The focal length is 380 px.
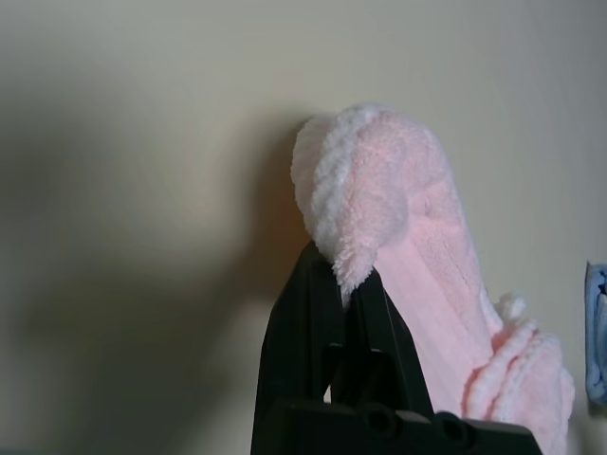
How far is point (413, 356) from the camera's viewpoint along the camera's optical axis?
8.4cm

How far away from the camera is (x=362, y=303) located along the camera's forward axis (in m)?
0.09

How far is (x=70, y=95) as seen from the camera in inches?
5.19

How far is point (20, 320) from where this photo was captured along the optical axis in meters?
0.11

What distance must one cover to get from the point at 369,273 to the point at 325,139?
48 millimetres

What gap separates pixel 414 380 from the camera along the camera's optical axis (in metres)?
0.08

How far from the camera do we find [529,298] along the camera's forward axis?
29.1 centimetres

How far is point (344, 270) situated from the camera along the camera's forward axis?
0.330 feet

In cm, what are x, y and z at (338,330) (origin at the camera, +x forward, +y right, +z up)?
(8.4, 0.8, -2.3)

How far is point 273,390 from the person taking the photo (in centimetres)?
7.3

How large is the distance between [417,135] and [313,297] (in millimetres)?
85

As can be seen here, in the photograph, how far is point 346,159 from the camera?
0.12 metres

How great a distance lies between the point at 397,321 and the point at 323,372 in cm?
2.3

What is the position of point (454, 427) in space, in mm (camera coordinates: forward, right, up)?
(62, 26, -33)

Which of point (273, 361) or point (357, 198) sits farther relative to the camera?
point (357, 198)

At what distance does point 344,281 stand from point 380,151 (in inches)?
2.04

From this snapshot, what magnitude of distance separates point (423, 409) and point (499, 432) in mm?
15

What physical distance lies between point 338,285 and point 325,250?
0.046 ft

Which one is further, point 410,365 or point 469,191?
point 469,191

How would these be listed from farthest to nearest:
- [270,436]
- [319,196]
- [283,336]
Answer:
[319,196], [283,336], [270,436]

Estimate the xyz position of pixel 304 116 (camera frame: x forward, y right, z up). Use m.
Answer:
(0.194, 0.001, 0.059)

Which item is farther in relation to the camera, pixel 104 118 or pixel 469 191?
pixel 469 191

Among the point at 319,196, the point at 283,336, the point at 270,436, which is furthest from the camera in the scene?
the point at 319,196
